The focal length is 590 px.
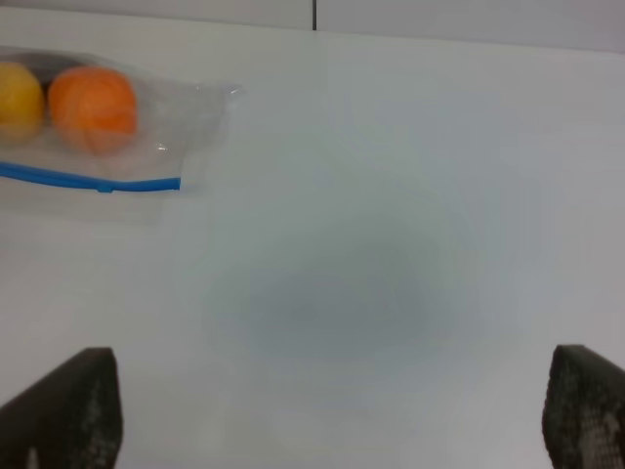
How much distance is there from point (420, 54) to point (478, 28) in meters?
0.06

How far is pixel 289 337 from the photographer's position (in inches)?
16.76

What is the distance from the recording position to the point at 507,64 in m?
0.62

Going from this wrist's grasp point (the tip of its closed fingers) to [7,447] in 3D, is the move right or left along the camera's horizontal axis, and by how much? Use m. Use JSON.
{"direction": "left", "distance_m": 0.045}

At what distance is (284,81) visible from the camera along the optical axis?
60.4 centimetres

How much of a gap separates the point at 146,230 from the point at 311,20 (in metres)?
0.30

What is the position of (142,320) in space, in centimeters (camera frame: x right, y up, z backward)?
(-12.6, -6.3, -43.8)

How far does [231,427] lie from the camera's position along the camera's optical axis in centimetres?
38.5

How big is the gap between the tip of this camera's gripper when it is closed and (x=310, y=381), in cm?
29.2

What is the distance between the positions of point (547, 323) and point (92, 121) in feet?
1.28

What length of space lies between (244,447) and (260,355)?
65 mm

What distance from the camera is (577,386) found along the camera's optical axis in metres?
0.11

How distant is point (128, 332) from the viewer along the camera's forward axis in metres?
0.43

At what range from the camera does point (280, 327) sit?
1.414 ft

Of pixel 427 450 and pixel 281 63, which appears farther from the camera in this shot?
pixel 281 63

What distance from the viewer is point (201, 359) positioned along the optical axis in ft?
1.37

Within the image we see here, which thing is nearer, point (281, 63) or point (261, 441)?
point (261, 441)

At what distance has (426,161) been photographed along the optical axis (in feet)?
1.74

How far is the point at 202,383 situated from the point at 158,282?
94 mm

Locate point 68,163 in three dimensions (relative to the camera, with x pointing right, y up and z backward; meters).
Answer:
(-0.215, 0.063, -0.524)

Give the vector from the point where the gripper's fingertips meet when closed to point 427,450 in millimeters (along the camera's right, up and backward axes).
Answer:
(67, -103, -251)

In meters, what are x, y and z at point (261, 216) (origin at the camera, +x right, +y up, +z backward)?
(-0.045, 0.016, -0.497)

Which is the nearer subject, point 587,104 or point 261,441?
point 261,441

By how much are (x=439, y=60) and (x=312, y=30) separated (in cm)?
14.1

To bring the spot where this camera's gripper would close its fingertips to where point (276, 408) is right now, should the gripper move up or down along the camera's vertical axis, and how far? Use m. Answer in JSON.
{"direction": "down", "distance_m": 0.084}
